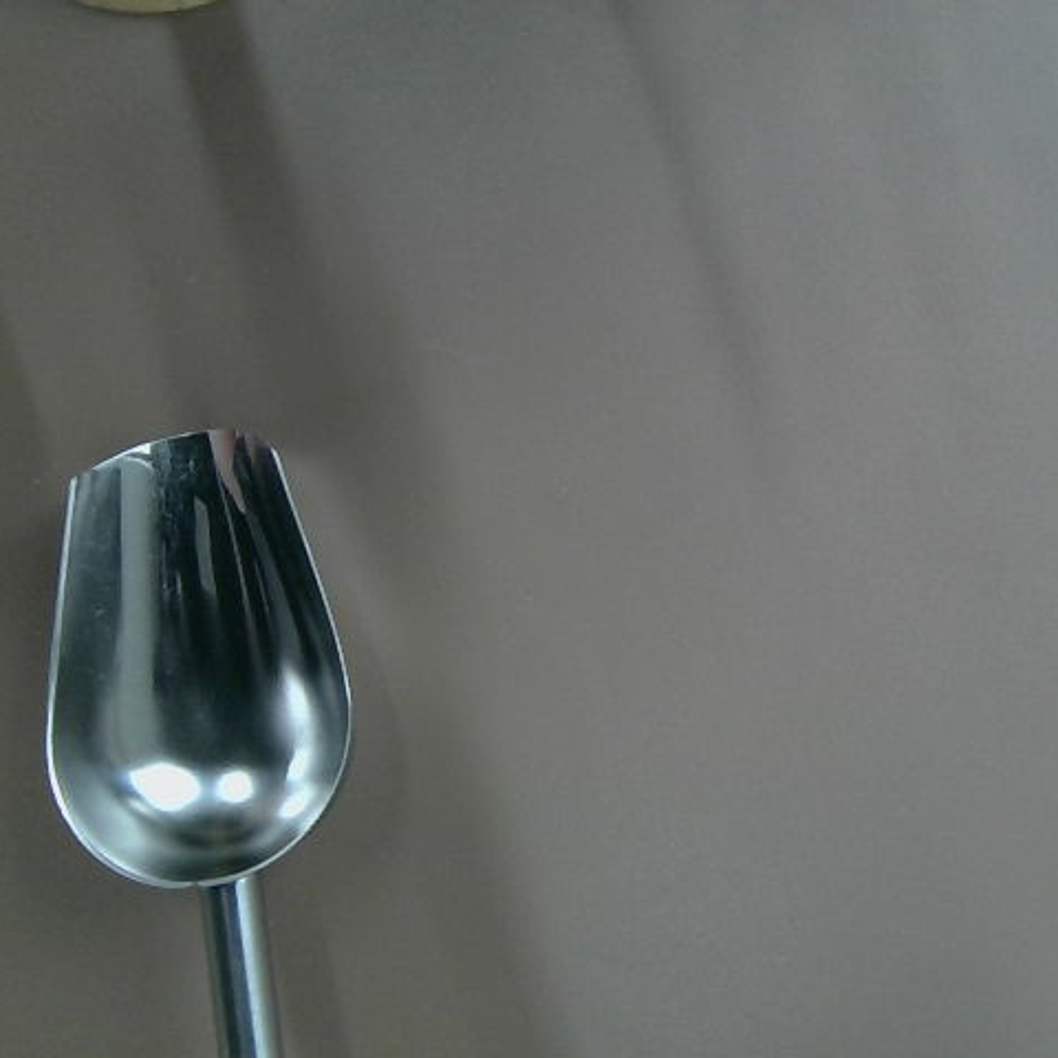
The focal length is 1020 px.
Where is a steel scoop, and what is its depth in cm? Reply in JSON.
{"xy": [201, 693], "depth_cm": 33.3}
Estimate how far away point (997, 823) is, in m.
0.37
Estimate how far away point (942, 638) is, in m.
0.37
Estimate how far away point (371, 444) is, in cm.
36.3
